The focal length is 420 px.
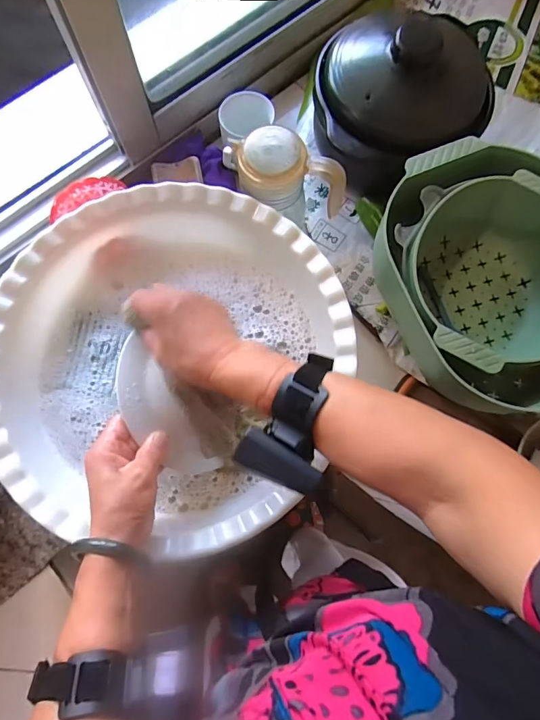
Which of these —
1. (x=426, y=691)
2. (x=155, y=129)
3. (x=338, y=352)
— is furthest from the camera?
(x=155, y=129)

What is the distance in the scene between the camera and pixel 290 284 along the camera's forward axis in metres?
0.511

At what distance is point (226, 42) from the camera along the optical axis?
58.5 centimetres

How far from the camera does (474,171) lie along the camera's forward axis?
1.504ft

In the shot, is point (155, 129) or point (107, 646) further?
point (155, 129)

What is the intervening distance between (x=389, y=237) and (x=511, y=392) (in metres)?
0.258

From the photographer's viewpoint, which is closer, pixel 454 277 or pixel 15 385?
pixel 15 385

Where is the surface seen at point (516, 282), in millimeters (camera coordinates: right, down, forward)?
(308, -96, 528)

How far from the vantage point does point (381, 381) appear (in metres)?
0.543

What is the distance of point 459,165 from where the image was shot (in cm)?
45.3

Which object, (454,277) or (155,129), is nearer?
(454,277)

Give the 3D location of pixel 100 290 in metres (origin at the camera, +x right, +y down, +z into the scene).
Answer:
(-0.205, -0.083, 0.514)

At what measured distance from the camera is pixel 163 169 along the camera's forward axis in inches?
23.04

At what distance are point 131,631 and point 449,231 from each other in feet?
1.737

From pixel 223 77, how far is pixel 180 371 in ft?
1.570

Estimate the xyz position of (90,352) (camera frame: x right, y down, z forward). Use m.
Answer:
(-0.208, -0.008, 0.493)

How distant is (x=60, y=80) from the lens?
666 mm

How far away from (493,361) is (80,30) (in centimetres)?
51.9

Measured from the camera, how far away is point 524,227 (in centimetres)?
52.4

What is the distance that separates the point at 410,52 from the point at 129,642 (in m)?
0.655

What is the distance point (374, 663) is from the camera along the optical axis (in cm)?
18.4

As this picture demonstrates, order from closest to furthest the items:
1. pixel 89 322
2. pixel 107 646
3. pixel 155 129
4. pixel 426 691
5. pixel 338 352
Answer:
pixel 426 691 < pixel 107 646 < pixel 338 352 < pixel 89 322 < pixel 155 129

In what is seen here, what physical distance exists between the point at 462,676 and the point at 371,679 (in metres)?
0.038
